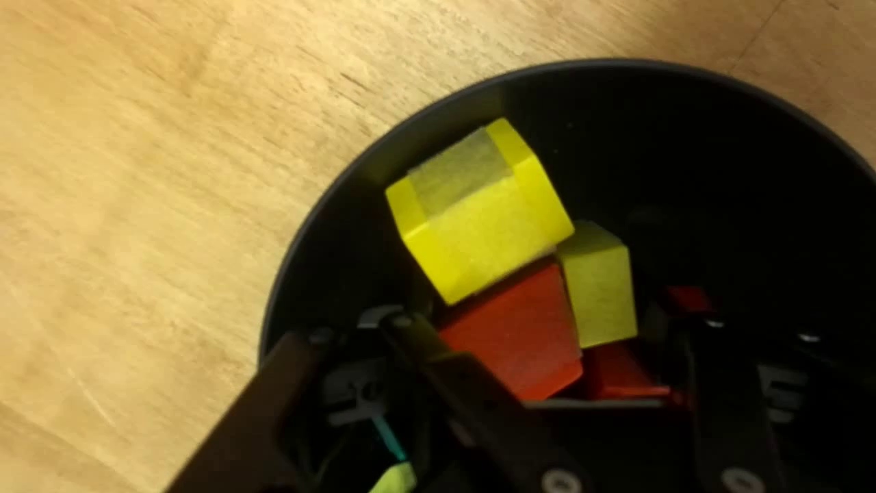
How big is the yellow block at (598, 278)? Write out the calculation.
Real span ~ 3.8 cm
Edge pixels: (585, 221), (613, 341)
Apparent span = sqrt((613 - 585)**2 + (341 - 221)**2) = 123 px
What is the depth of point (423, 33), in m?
0.176
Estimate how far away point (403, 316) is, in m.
0.123
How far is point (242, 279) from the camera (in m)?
0.196
